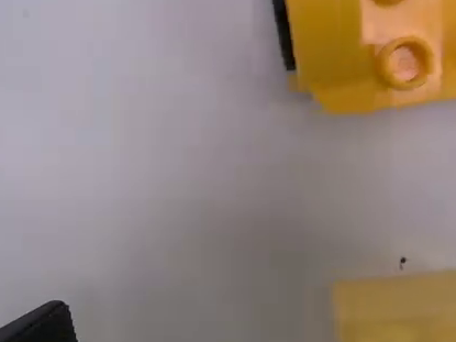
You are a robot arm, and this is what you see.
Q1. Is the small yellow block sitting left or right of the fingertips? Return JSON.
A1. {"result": "right"}

